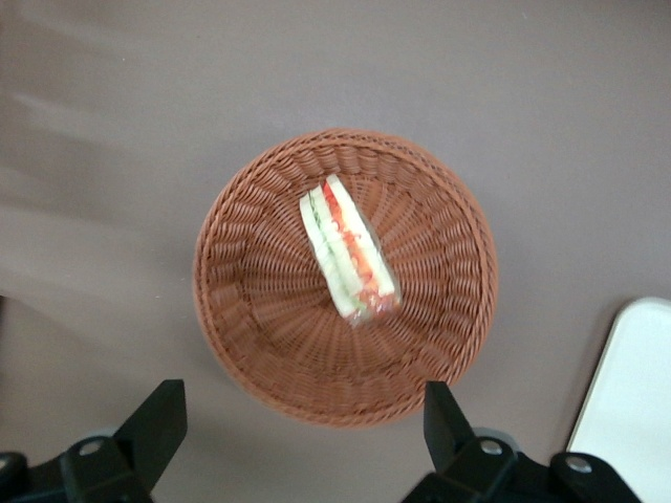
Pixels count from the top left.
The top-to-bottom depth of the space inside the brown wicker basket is 47mm.
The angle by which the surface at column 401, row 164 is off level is 62°.
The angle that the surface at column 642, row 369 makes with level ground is 0°.
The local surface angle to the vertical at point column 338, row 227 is 41°.
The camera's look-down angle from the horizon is 83°.
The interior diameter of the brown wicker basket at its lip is 275mm.
